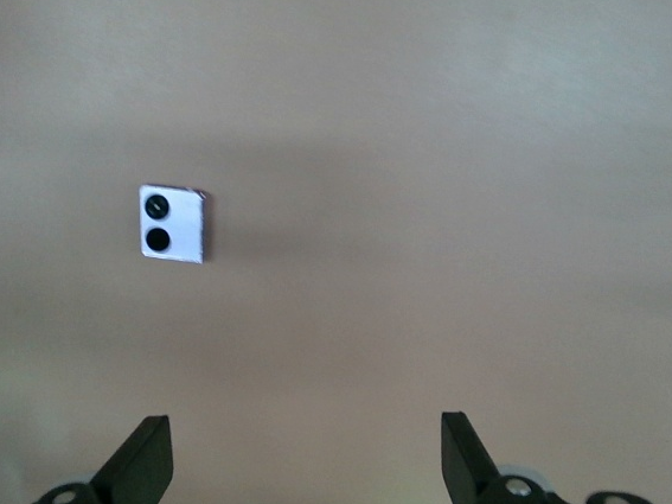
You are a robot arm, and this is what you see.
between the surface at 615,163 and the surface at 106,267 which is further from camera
The surface at 106,267.

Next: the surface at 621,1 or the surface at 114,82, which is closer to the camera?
The surface at 621,1.

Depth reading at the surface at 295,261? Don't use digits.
Fifty-five centimetres.

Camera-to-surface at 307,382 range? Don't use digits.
Fifty-nine centimetres.

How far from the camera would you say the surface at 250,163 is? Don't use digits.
Fifty-two centimetres.

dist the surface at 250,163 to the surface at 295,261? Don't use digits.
Twelve centimetres.

